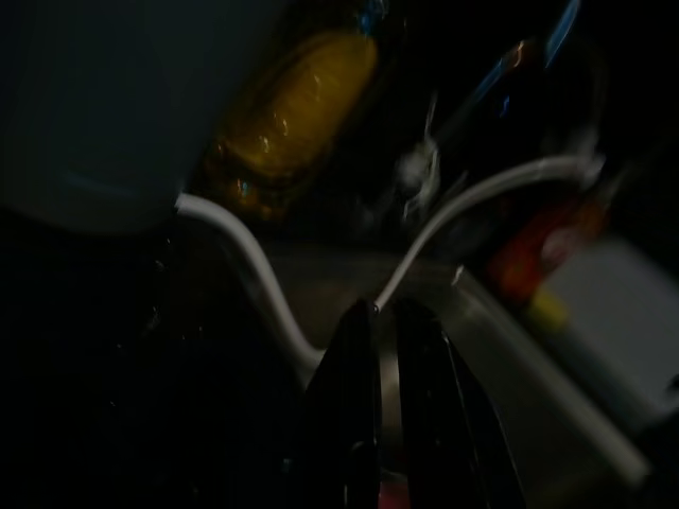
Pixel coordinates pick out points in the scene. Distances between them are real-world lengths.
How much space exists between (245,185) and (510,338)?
491 mm

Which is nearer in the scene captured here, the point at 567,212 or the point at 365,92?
the point at 365,92

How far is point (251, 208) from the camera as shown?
0.360 m

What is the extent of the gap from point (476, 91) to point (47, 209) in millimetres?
410

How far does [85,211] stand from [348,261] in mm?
310

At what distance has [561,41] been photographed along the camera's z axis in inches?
16.93

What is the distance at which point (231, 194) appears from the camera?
1.136 feet

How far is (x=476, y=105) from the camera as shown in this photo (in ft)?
1.498

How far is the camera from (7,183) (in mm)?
178

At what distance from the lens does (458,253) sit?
72.8 cm

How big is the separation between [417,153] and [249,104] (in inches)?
8.85

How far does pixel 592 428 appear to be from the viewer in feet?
1.942

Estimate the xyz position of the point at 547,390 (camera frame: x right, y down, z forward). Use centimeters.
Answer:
(29.8, 19.5, 62.0)

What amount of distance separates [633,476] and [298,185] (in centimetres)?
57.8

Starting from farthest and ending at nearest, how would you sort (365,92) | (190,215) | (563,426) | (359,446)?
(563,426), (365,92), (190,215), (359,446)

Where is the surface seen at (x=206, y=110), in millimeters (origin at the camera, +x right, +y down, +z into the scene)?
(-63, -67, 198)

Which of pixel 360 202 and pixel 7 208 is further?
pixel 360 202

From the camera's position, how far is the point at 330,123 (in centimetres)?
35.0

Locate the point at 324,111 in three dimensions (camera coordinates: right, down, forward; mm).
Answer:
(-15, -114, 338)

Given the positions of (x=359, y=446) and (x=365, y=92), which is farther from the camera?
(x=365, y=92)

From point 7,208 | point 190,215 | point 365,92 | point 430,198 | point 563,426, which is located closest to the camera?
point 7,208

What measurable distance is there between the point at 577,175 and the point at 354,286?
0.293m

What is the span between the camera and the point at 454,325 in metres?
0.685
